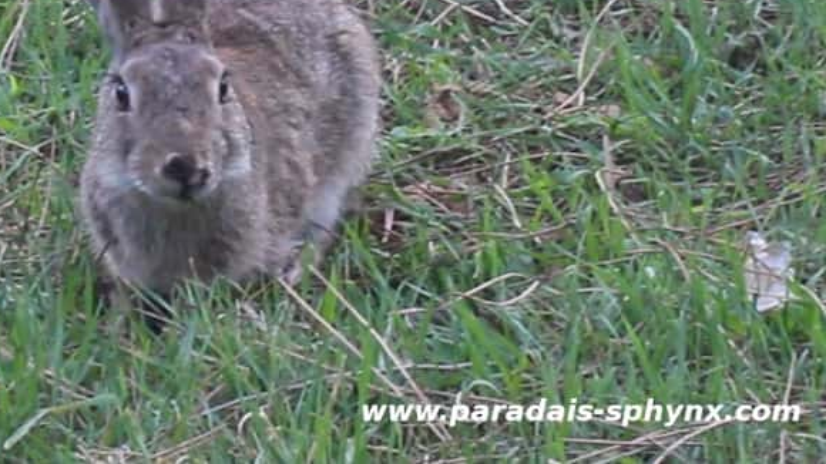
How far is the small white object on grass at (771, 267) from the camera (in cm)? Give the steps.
Endpoints: (765, 236), (757, 310)
True size ≈ 14.4 cm
Apparent size = √((765 - 757)² + (310 - 236)²) = 74 px
Focal length ≈ 2480 px
Distance from the camera = focal length × true size / apparent size = 2480 × 14.4 / 74 = 482.6 cm
